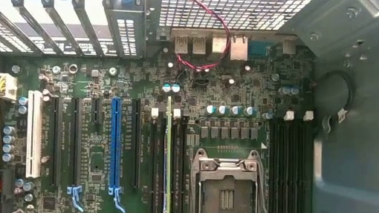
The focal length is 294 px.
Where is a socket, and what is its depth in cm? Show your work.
Pixel: (226, 197)
Endpoints: (190, 198), (262, 198)
Span in the image = 262 - 190 = 72 px
True span ~ 7.5 cm
Distance = focal length * true span / span in the image = 294 * 7.5 / 72 = 30.6 cm
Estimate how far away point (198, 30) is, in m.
0.275
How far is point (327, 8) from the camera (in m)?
0.210
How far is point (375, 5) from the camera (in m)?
0.176
